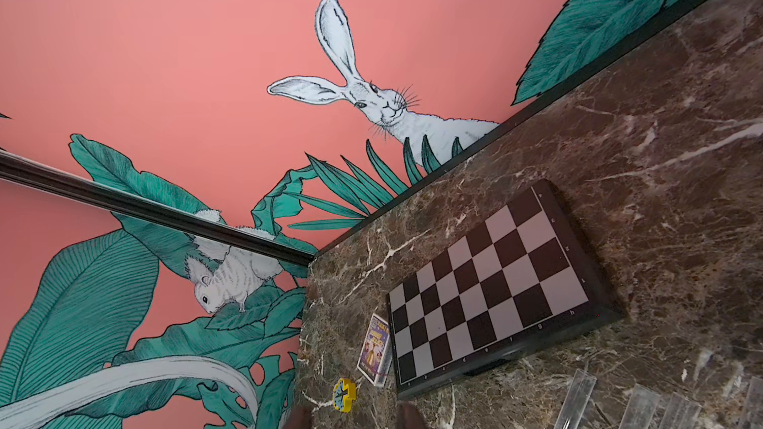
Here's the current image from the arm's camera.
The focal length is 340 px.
- the chessboard real width: 14.1 centimetres
- the chessboard @ (511, 291) distance from the yellow toy @ (345, 391): 35.3 centimetres
- the yellow toy depth value: 58.5 centimetres
- distance from camera to the chessboard: 35.9 centimetres
